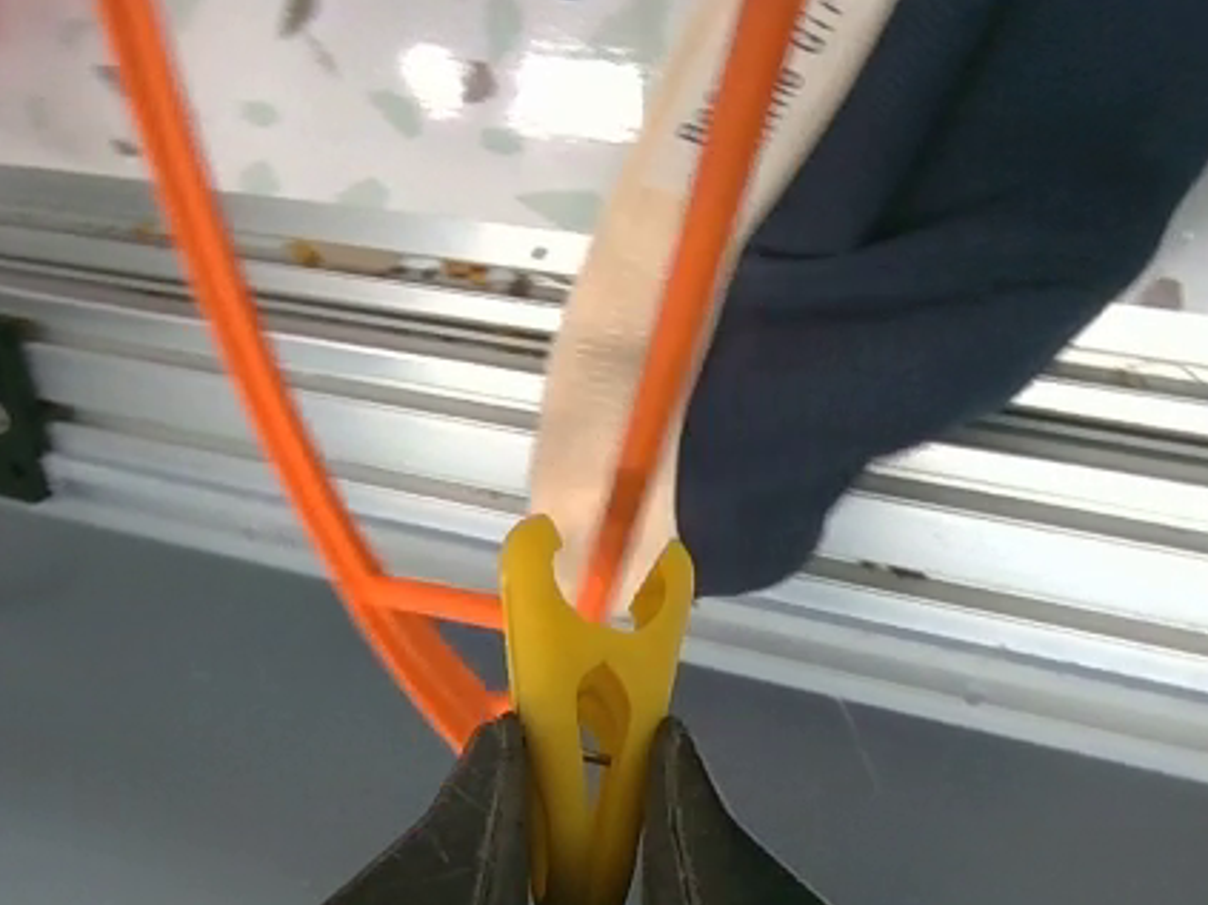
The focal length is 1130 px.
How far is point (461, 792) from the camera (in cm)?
11.7
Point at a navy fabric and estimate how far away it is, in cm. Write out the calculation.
Location: (1063, 69)
Endpoints: (826, 136), (1101, 304)
Size in the image = √((1101 - 826)² + (304 - 136)²) = 322 px
Real size ≈ 6.7 cm
Depth = focal length × real size / size in the image = 1130 × 6.7 / 322 = 23.5 cm
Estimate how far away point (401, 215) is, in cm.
30.7
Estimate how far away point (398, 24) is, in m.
0.276
